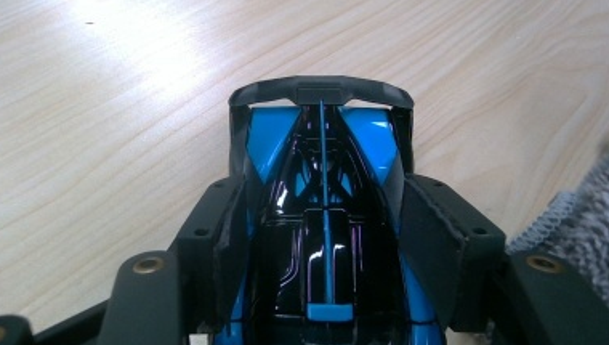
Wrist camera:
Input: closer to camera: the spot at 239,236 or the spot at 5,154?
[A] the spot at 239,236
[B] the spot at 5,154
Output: [A] the spot at 239,236
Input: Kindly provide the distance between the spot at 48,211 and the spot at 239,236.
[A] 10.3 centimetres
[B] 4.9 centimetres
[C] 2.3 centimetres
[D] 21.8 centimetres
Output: [A] 10.3 centimetres
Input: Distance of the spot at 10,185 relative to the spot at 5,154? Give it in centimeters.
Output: 1.8 centimetres.
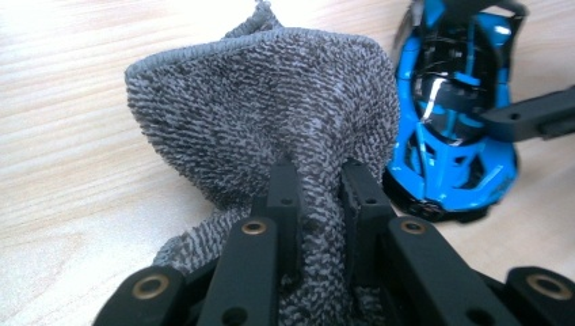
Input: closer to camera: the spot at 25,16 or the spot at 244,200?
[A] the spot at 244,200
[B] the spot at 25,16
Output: [A] the spot at 244,200
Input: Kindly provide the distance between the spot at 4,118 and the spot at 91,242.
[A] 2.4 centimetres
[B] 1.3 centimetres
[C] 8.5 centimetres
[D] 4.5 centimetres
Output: [C] 8.5 centimetres
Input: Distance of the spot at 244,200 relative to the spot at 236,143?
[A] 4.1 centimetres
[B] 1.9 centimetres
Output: [B] 1.9 centimetres
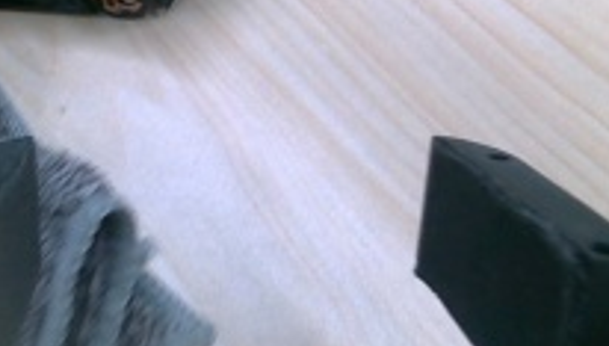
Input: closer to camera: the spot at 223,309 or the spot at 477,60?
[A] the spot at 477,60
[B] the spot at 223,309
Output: [B] the spot at 223,309
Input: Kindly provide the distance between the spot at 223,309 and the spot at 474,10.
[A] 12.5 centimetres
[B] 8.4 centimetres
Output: [A] 12.5 centimetres
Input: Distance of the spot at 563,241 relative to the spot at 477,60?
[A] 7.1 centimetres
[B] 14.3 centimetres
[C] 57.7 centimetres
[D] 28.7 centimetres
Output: [B] 14.3 centimetres
